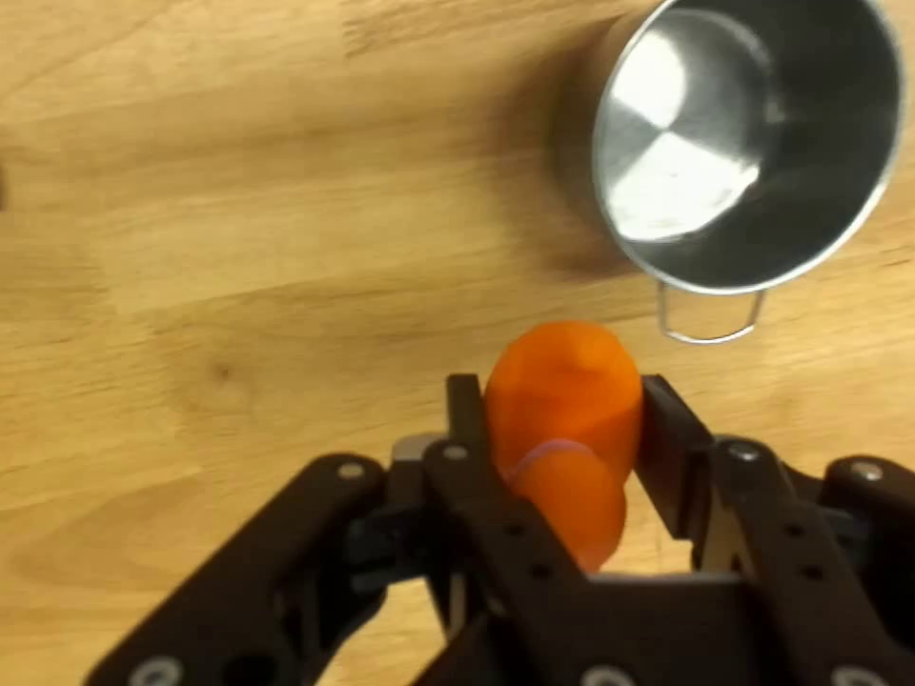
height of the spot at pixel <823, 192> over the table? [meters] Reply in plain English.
It's 0.042 meters up.
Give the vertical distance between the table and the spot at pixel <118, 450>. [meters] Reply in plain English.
Its height is 0.000 meters.
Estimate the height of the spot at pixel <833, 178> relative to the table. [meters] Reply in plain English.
Its height is 0.042 meters.
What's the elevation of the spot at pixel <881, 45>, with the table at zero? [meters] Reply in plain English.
Its height is 0.062 meters.
